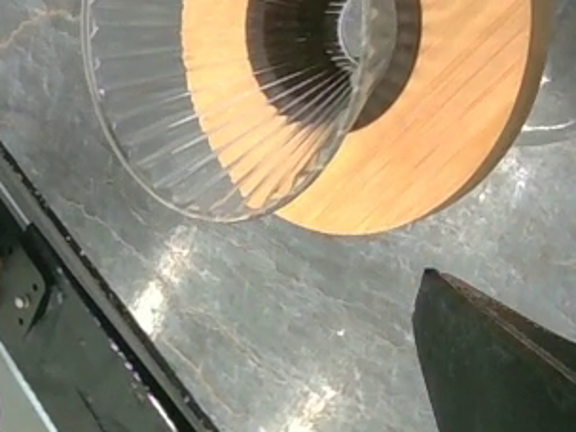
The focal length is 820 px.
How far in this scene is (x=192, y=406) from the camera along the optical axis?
540 millimetres

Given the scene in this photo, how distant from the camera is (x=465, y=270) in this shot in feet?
1.268

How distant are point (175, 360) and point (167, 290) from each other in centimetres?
4.7

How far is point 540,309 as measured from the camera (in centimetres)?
36.6

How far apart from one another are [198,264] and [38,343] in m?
0.202

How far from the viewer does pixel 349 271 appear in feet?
1.407

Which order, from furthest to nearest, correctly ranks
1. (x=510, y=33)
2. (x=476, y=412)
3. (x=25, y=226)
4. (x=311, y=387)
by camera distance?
1. (x=25, y=226)
2. (x=311, y=387)
3. (x=510, y=33)
4. (x=476, y=412)

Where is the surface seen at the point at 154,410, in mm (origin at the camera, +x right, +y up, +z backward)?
(-92, -132, -552)

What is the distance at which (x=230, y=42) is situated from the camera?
0.842 ft

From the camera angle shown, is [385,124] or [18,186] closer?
[385,124]

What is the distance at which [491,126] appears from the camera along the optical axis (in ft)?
0.687

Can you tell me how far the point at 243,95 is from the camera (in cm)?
25.2

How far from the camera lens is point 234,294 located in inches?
19.09

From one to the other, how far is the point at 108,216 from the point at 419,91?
36.8 centimetres

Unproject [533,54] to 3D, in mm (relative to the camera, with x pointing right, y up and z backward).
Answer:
(58, 39, -202)

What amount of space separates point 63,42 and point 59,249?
0.154 meters

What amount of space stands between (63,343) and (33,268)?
62 mm

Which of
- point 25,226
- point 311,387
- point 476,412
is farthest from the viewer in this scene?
point 25,226

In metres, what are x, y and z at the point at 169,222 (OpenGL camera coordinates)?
(-0.076, -0.004, -0.513)

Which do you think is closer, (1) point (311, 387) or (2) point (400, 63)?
(2) point (400, 63)

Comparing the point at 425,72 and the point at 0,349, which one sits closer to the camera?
the point at 425,72

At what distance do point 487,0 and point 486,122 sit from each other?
3.0cm

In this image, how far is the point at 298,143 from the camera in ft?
0.777
